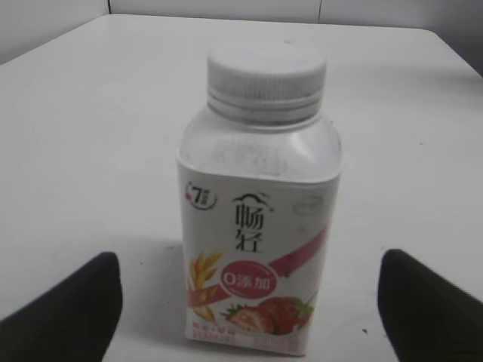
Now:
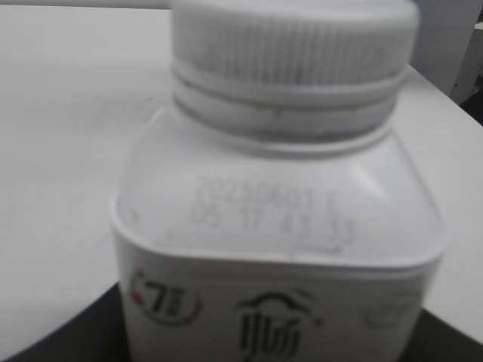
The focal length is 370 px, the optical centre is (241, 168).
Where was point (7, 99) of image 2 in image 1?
[154, 83]
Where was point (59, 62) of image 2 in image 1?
[184, 59]
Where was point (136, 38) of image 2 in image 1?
[239, 43]
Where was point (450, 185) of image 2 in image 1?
out of view
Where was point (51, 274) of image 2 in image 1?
hidden
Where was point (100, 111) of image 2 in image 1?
hidden
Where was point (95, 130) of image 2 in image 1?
hidden
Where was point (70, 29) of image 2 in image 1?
[187, 35]
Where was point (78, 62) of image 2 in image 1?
[197, 60]
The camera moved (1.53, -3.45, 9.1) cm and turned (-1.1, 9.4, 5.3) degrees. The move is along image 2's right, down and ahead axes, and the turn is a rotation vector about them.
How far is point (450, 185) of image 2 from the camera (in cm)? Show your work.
In image 1: out of view, so can't triangulate
Estimated depth ≈ 22.9 cm
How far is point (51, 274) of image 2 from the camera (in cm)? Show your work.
In image 1: hidden, so can't triangulate
Estimated depth ≈ 15.8 cm
